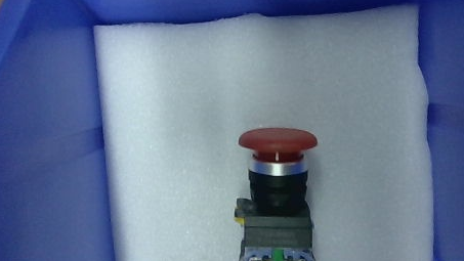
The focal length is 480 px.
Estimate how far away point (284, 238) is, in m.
0.231
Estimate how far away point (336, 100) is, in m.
0.254
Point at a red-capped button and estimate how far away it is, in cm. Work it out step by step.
Position in the image: (275, 145)
Edges: (241, 145), (314, 145)
Size in the image = 314 - 241 = 73 px
Actual size ≈ 3.6 cm
Depth = focal length * actual size / size in the image = 480 * 3.6 / 73 = 23.7 cm
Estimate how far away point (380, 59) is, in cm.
25.1
